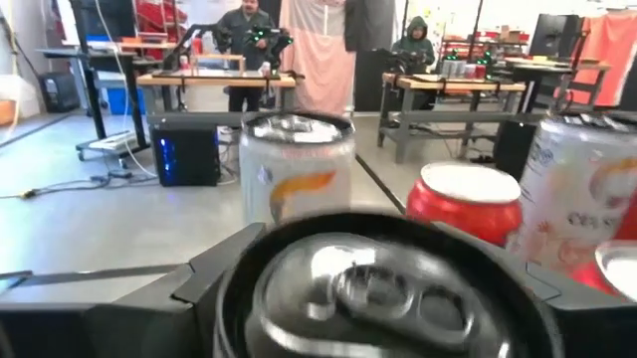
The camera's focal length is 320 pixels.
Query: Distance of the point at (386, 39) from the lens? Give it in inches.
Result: 187.9
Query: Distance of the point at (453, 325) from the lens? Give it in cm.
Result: 6.2
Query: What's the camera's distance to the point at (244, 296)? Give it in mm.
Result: 66
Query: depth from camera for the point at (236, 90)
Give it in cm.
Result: 295.0
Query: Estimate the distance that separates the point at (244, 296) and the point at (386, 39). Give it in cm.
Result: 526.7
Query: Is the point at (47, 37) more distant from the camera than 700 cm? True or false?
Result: false
